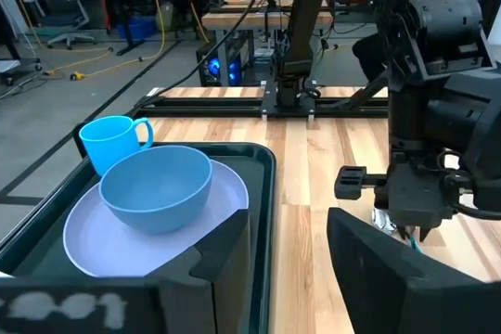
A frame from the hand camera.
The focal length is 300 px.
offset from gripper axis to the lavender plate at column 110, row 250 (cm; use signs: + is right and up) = -20.6, -16.9
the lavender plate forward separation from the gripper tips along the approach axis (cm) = 22.3
